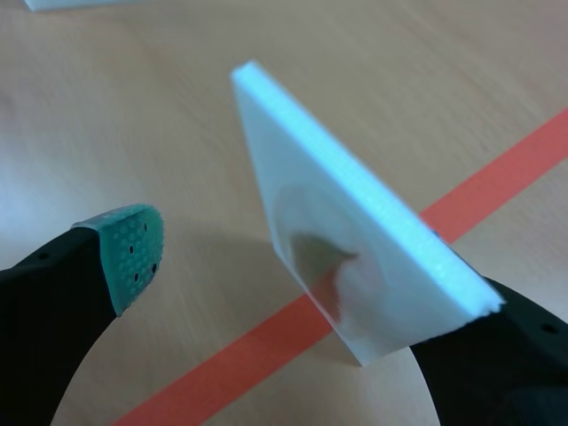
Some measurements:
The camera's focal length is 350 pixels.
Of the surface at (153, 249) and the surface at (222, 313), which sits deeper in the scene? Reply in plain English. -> Between the surface at (153, 249) and the surface at (222, 313), the object deeper in the scene is the surface at (222, 313).
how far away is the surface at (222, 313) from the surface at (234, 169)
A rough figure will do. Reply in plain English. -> The distance from the surface at (234, 169) to the surface at (222, 313) is 78 millimetres.
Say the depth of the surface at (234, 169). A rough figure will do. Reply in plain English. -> The distance between the camera and the surface at (234, 169) comes out to 194 millimetres.
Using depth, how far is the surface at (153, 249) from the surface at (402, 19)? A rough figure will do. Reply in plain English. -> The direct distance between the surface at (153, 249) and the surface at (402, 19) works out to 218 millimetres.
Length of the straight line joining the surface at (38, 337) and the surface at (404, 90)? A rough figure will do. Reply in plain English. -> The vector from the surface at (38, 337) to the surface at (404, 90) has a length of 206 millimetres.
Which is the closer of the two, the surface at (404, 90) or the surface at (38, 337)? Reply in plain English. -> Looking at the surface at (404, 90) and the surface at (38, 337), what sits nearer the lens is the surface at (38, 337).
